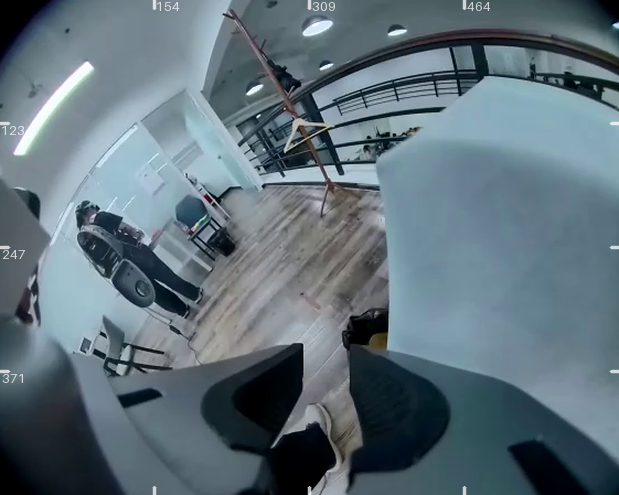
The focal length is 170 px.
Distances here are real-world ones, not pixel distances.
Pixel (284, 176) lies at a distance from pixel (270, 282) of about 80.3 inches.
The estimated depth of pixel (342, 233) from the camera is 46.8 inches.
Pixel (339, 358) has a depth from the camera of 25.6 inches.
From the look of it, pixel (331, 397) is 21.6 inches from the camera.
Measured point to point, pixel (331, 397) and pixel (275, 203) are 85.7 inches apart.
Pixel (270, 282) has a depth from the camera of 47.7 inches.
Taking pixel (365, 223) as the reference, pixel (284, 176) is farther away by 60.1 inches.
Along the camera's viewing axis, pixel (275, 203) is 88.7 inches out.
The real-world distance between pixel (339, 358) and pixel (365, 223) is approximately 34.8 inches.
